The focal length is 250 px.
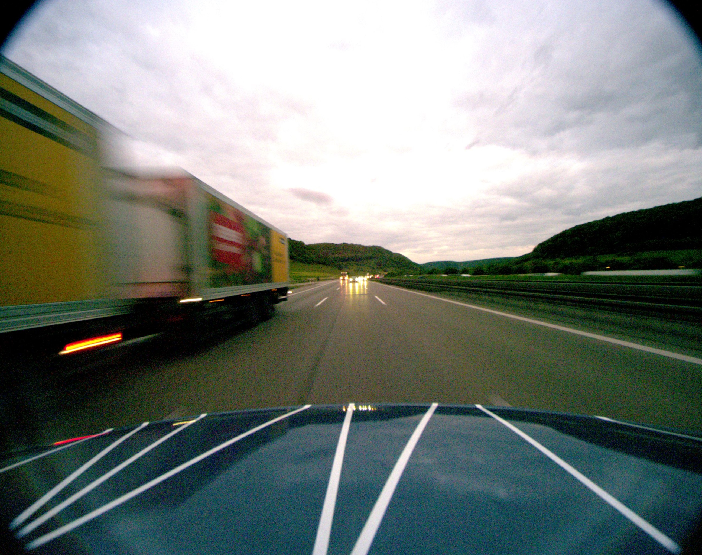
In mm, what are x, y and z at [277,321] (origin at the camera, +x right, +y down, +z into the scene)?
(-2998, 1633, 9860)

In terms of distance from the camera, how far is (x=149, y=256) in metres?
5.03

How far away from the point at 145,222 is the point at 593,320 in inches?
487

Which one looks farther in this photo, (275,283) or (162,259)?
(275,283)

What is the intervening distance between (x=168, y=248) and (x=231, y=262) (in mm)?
1607

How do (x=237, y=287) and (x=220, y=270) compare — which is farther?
(x=237, y=287)

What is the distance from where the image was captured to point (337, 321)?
914cm

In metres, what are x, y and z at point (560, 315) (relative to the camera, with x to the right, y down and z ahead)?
(7.55, 1.26, 8.93)

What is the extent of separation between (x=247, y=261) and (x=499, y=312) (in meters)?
9.62

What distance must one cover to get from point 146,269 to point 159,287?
43cm

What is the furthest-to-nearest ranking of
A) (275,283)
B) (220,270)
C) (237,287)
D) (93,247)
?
(275,283) → (237,287) → (220,270) → (93,247)

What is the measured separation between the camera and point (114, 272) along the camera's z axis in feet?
10.9

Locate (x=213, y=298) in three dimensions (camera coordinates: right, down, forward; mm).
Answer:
(-3178, 413, 5644)

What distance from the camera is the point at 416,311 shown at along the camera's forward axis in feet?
35.3

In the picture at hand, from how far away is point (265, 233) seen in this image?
30.0ft

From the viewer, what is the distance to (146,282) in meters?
4.92

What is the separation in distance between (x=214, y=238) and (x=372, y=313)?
6.84 metres

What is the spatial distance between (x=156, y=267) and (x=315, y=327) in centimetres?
467

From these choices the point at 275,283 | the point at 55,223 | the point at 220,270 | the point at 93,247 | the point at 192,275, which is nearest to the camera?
the point at 55,223

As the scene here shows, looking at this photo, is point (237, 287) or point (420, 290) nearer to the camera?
point (237, 287)

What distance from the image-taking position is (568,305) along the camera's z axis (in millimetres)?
7837

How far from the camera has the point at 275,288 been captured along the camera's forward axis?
33.1 ft

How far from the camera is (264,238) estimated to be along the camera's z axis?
9.00 meters
